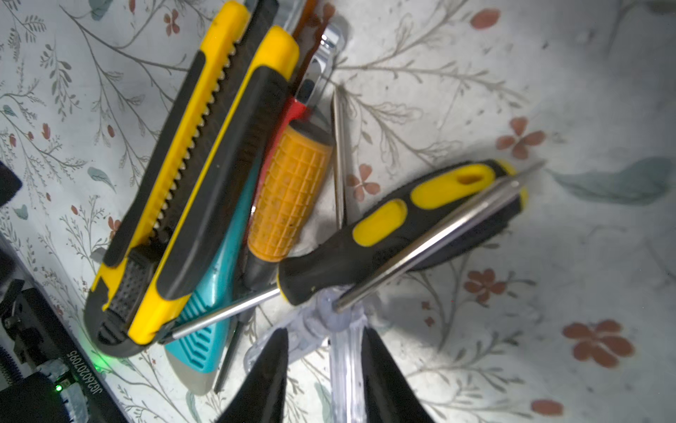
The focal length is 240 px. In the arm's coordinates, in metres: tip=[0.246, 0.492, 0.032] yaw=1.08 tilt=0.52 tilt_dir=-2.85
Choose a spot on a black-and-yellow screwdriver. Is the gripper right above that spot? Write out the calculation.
Black-and-yellow screwdriver: pixel (367, 243)
Going straight down, the gripper lands at: (326, 336)
Offset right in the image ≈ 0.019 m
Offset up in the image ≈ 0.042 m
Image right, in the arm's axes = (cos(yaw), sin(yaw)) = (cos(1.08), sin(1.08)) = (0.471, 0.882)
Image up, in the arm's axes = (-sin(yaw), cos(yaw)) = (-0.882, 0.471)
Move = offset right × image right + offset up × image up = 0.019 × (0.471, 0.882) + 0.042 × (-0.882, 0.471) = (-0.028, 0.037) m
Goal = tip + move = (0.246, 0.492) + (-0.028, 0.037) = (0.218, 0.529) m
Length of the move = √((-0.028)² + 0.037²) = 0.046 m
Lined up (within 0.02 m)? 0.046 ≥ 0.02, so no
